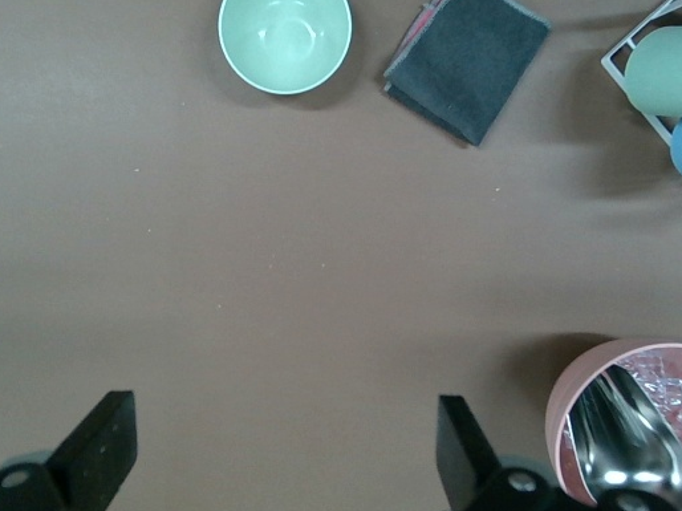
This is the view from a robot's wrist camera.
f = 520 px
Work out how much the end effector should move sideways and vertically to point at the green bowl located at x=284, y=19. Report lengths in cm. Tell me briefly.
You'd go 2.5 cm to the left and 21.5 cm up.

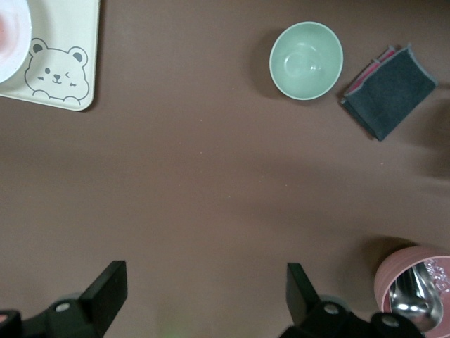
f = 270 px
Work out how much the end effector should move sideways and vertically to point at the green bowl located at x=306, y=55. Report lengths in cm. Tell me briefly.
You'd go 15.6 cm to the right and 22.3 cm up.

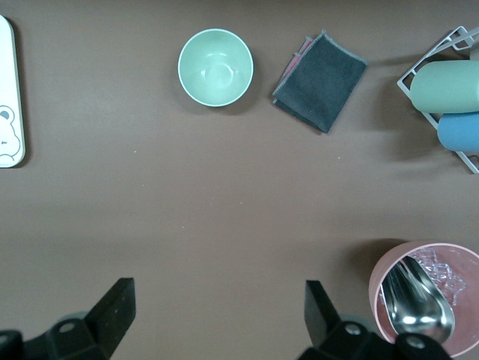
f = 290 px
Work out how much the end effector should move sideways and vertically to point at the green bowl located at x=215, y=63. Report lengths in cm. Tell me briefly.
You'd go 3.1 cm to the left and 22.2 cm up.

